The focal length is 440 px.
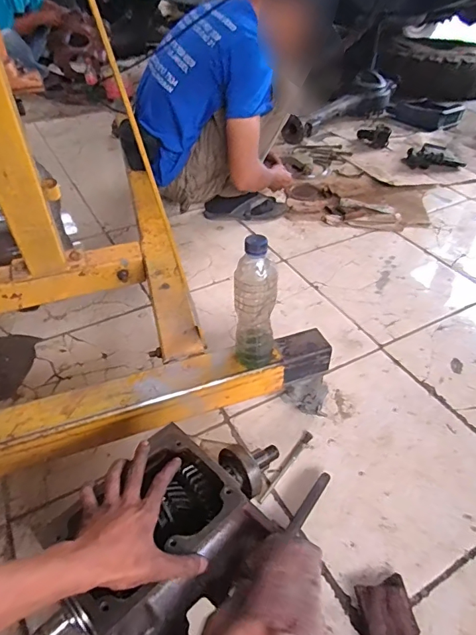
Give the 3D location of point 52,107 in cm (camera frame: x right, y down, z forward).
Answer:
(-99.7, -113.3, 235.4)

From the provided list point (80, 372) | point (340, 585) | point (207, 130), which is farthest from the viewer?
point (207, 130)

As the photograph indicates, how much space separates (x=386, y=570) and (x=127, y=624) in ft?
1.321

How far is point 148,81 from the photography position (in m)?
1.208

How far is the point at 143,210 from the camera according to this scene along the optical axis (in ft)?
3.760

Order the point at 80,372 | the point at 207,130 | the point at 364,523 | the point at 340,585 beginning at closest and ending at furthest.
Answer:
the point at 340,585
the point at 364,523
the point at 80,372
the point at 207,130

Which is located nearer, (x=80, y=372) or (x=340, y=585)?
(x=340, y=585)

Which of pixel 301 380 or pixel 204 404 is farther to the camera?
pixel 301 380

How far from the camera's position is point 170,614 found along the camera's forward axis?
18.45 inches

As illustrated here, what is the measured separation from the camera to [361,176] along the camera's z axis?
1636 millimetres

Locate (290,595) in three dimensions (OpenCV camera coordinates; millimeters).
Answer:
(51, 269, 423)

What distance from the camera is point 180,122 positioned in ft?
3.868

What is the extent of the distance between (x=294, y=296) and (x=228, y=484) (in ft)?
2.190

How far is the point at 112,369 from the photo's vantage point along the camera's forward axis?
0.942 metres

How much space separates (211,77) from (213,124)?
11.6cm

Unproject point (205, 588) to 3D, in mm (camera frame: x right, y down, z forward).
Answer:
(-37, 306, 493)

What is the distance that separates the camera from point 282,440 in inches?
32.56

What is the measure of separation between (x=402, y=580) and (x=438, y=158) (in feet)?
5.140

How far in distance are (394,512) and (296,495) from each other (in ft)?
0.529

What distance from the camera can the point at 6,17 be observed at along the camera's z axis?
2.184m

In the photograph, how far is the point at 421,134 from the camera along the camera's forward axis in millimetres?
1963

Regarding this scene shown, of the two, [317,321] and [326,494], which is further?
[317,321]

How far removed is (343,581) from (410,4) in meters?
2.658
